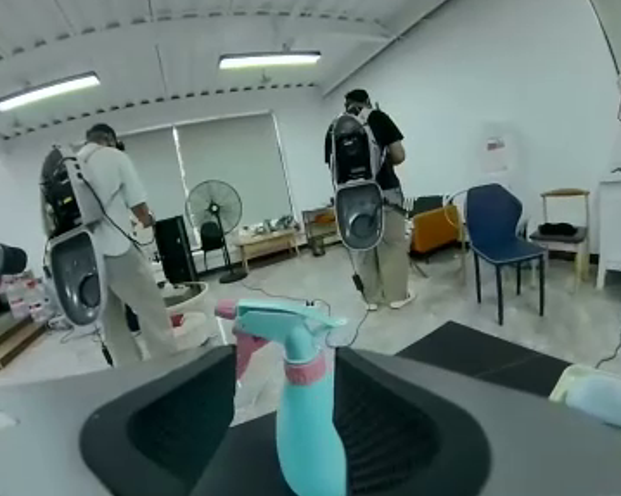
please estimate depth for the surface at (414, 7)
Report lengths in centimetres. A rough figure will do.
201
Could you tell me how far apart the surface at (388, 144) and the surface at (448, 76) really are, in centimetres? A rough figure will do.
160
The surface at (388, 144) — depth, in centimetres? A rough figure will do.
157
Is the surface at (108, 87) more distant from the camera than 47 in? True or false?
True.
